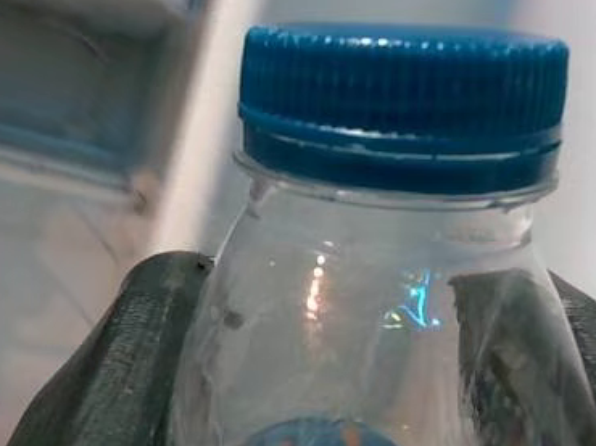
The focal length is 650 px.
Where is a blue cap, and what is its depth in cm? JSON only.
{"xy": [369, 107], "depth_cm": 6.1}
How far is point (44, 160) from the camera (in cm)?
41.6
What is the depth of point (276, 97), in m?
0.065
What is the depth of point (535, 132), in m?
0.064
